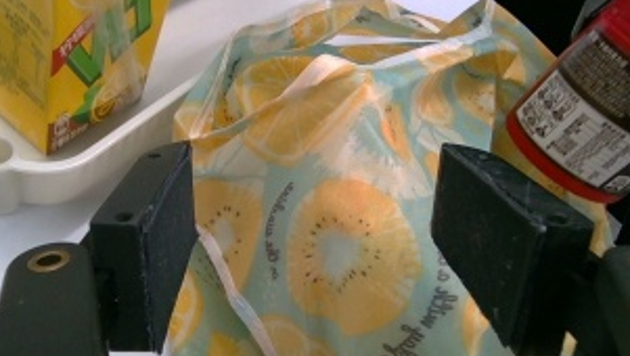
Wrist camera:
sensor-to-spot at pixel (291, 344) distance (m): 0.154
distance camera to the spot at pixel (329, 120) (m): 0.146
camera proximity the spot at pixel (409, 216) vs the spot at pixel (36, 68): spot at pixel (409, 216)
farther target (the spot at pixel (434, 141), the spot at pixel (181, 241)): spot at pixel (434, 141)
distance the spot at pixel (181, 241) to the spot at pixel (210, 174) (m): 0.085
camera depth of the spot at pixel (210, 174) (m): 0.176
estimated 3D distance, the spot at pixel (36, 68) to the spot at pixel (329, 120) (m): 0.114
